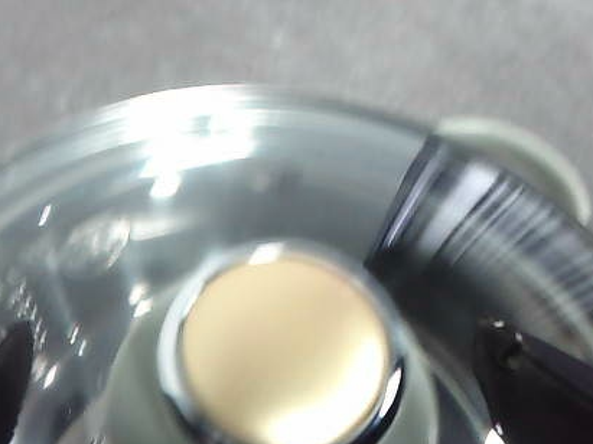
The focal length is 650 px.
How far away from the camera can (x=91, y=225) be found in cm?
22.1

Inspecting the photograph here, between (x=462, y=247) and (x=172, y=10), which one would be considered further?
(x=172, y=10)

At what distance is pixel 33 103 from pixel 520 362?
1.247 feet

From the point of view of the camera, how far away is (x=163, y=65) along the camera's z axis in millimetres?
449

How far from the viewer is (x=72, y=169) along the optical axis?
8.53 inches

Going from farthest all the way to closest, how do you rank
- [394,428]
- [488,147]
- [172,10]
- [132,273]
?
[172,10], [488,147], [132,273], [394,428]

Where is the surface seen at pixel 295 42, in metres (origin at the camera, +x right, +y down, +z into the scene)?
(-0.001, -0.131, 0.476)

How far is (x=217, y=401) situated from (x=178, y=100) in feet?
0.46

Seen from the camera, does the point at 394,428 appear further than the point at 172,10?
No

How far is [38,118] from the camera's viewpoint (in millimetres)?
410

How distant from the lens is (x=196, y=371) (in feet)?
0.41

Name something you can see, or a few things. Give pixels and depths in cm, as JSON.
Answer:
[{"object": "knob", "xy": [282, 365], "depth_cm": 12.9}]

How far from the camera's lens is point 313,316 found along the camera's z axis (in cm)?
13.5

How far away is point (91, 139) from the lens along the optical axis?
0.22m

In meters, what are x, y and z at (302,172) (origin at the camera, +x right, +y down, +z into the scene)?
(0.002, -0.018, 0.243)

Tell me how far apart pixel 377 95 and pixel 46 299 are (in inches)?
11.70

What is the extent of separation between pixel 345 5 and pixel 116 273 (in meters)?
0.35

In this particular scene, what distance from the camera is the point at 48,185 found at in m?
0.21
